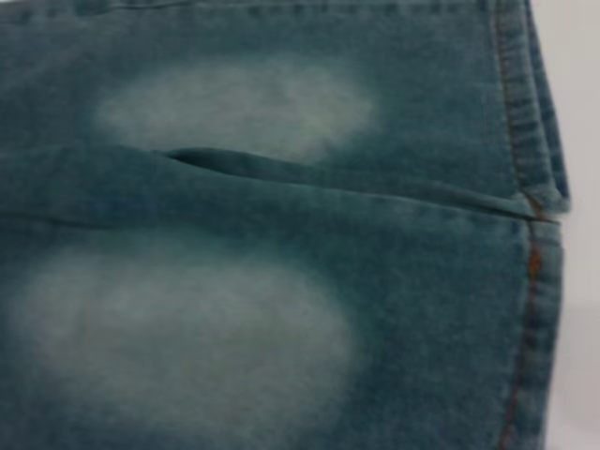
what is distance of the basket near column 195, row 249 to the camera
No basket in view.
For this image, determine the depth of pixel column 291, row 421.
24.5 centimetres.
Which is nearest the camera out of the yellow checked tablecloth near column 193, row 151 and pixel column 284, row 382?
Can't see any yellow checked tablecloth.
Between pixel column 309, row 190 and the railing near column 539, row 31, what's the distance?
No railing in this image.
Which is at less depth: pixel column 516, row 366 or the stitched hems near column 525, row 112?
Pixel column 516, row 366.
